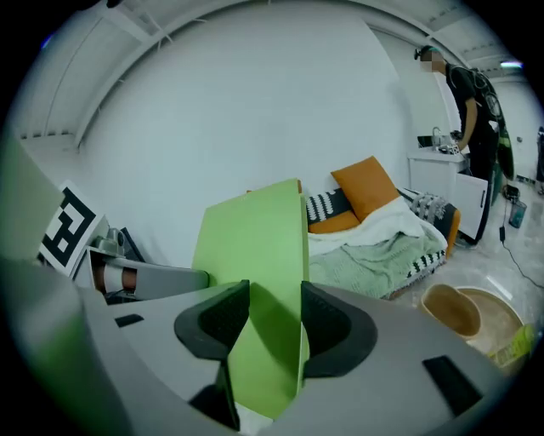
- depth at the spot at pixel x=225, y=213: 159 mm
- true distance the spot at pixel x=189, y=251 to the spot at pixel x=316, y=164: 1409 mm
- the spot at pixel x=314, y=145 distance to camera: 825 mm
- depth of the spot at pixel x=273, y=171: 896 mm
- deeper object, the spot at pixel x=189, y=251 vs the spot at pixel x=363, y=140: the spot at pixel x=189, y=251
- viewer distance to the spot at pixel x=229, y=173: 902 mm
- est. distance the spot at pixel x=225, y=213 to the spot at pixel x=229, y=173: 862 mm
